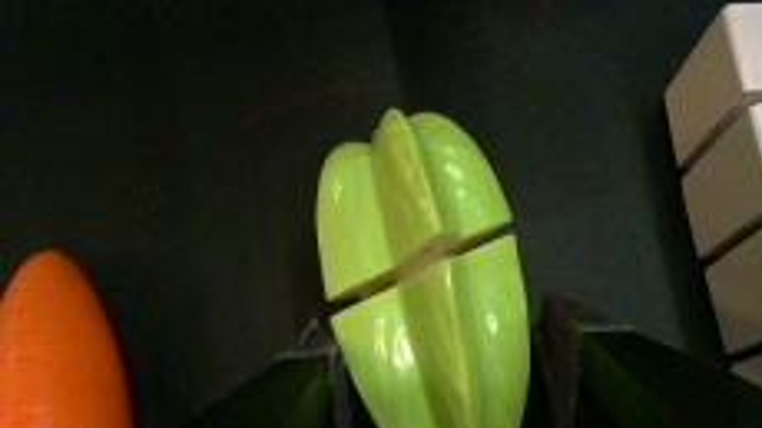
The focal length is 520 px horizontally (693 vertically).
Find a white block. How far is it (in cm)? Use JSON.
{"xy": [750, 54], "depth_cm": 13.8}
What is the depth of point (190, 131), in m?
0.164
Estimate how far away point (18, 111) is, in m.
0.163
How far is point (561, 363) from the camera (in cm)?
13.2
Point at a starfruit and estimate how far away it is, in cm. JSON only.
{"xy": [412, 223], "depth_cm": 11.6}
